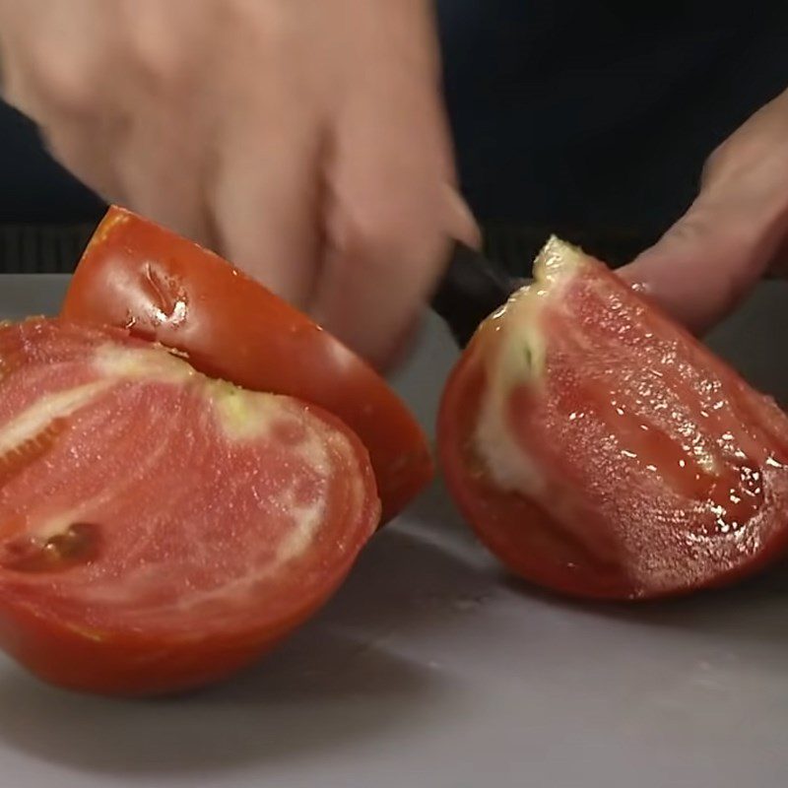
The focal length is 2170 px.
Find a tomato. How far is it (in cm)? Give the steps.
Pixel: (242, 340)
Edges: (92, 242), (431, 461)
Apparent span = √((431 - 92)² + (461 - 242)²) = 404 px
Actual span ≈ 8.6 cm
Depth = focal length · actual span / apparent span = 2170 · 8.6 / 404 = 46.2 cm
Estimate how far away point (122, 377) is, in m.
0.444
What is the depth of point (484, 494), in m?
0.481
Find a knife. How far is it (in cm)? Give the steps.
Pixel: (471, 291)
Edges: (451, 333), (488, 258)
Apparent span = √((488 - 451)² + (333 - 258)²) = 84 px
Actual span ≈ 2.0 cm
Depth = focal length · actual span / apparent span = 2170 · 2.0 / 84 = 51.7 cm
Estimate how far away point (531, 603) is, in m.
0.471
